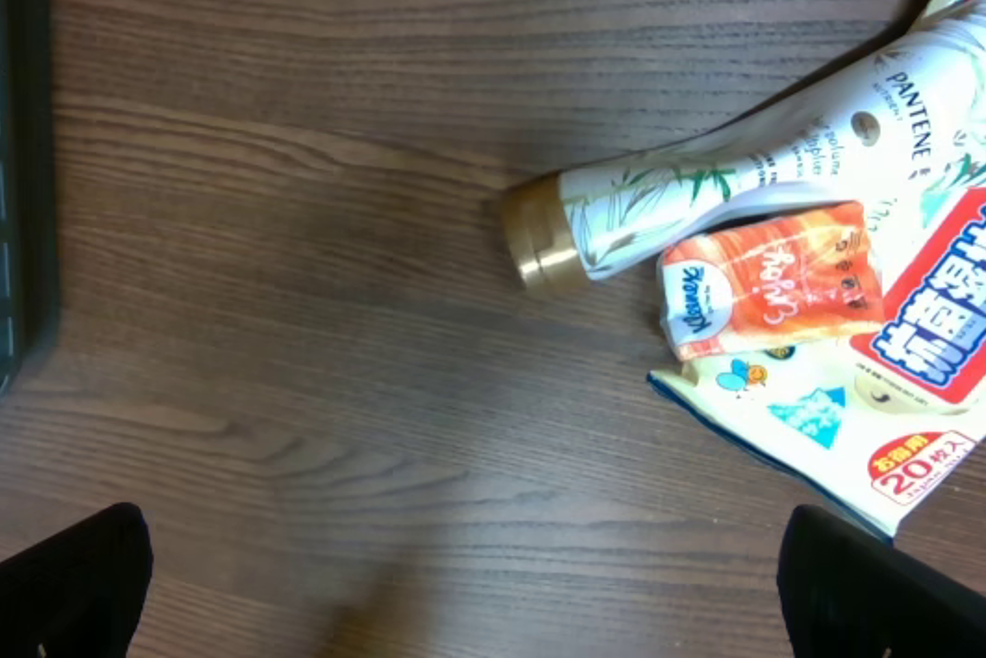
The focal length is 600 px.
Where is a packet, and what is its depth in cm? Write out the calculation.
Location: (771, 284)
Edges: (755, 225), (779, 345)
Span in pixels = sqrt((779 - 755)^2 + (345 - 225)^2) = 122 px
Real span: about 4.8 cm
Distance from the camera = focal length * real span / span in pixels = 600 * 4.8 / 122 = 23.6 cm
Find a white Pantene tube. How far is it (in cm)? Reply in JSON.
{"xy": [923, 121], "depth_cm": 19.9}
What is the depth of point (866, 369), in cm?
23.9
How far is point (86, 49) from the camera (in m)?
0.285
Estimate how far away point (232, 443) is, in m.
0.341
